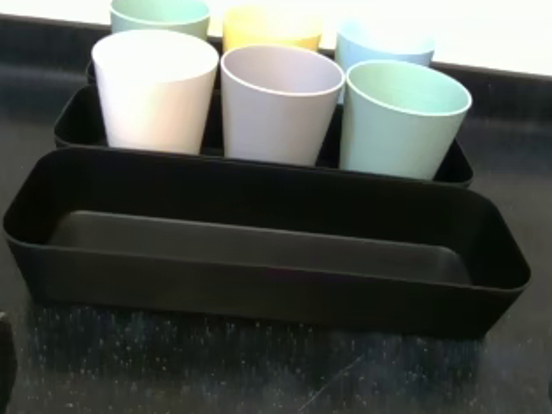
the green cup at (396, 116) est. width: 66 millimeters
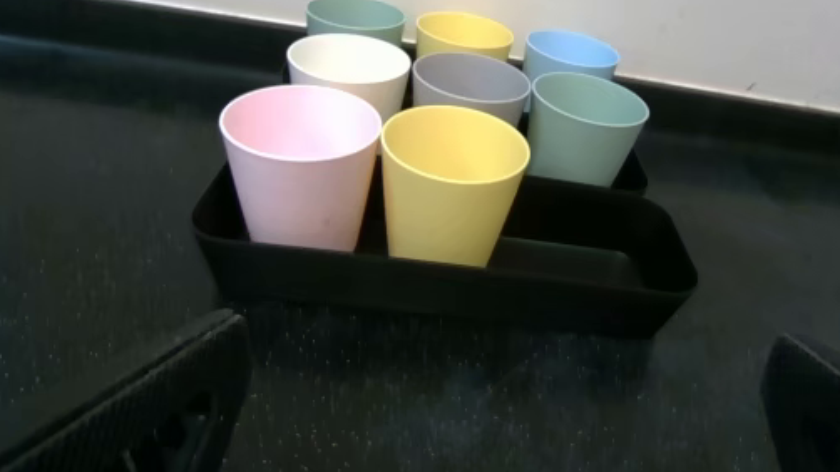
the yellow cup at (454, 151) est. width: 65 millimeters
